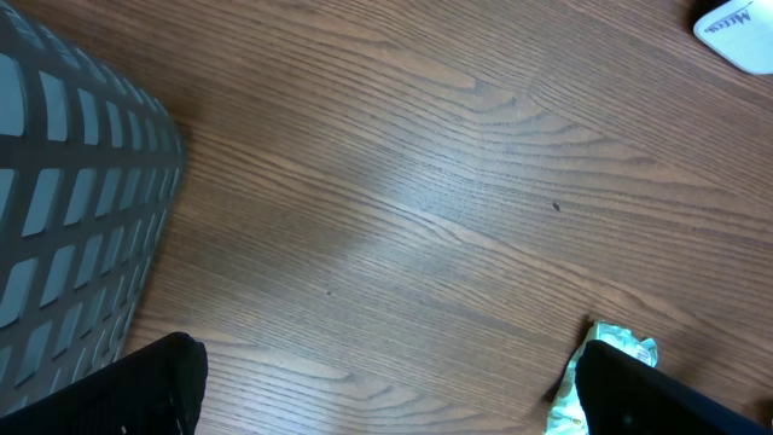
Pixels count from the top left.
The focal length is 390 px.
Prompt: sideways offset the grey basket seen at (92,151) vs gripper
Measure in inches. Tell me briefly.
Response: 4.9 inches to the left, approximately.

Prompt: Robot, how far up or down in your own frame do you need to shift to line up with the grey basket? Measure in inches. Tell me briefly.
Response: Estimate: 1.0 inches up.

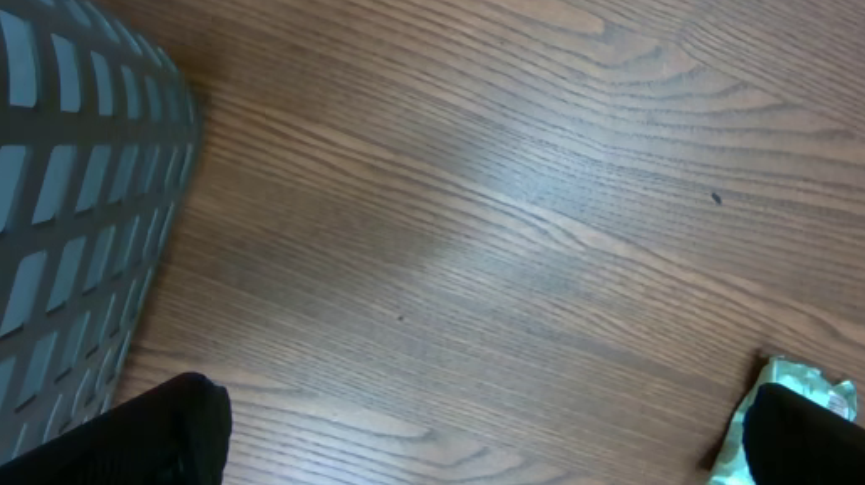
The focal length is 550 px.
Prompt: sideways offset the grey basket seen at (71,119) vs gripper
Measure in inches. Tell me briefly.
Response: 4.9 inches to the left, approximately.

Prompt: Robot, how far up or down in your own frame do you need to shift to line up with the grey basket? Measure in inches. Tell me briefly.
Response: Estimate: 1.0 inches up.

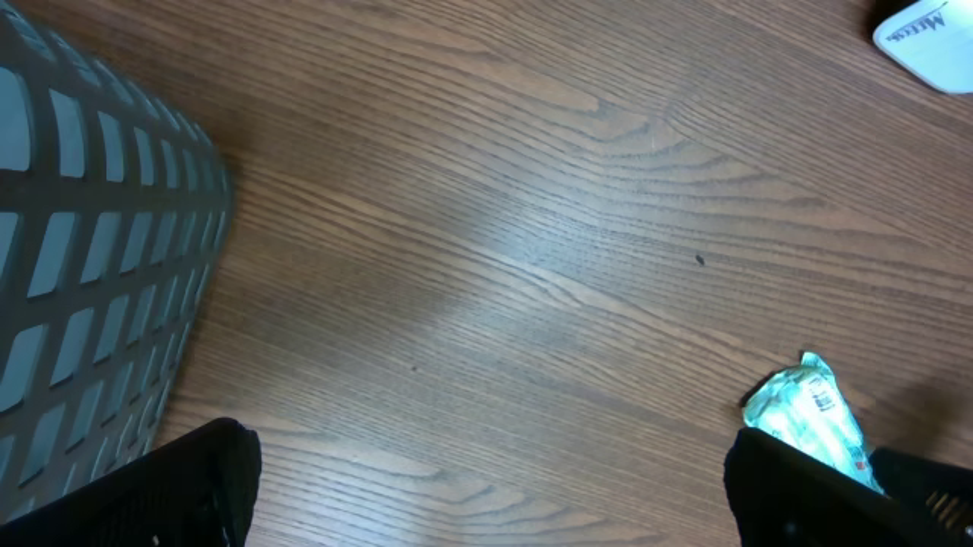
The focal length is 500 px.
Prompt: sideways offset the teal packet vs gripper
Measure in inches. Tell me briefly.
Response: 8.9 inches to the right, approximately.

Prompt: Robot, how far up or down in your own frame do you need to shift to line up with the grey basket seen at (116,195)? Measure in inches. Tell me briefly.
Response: Estimate: 1.0 inches up.

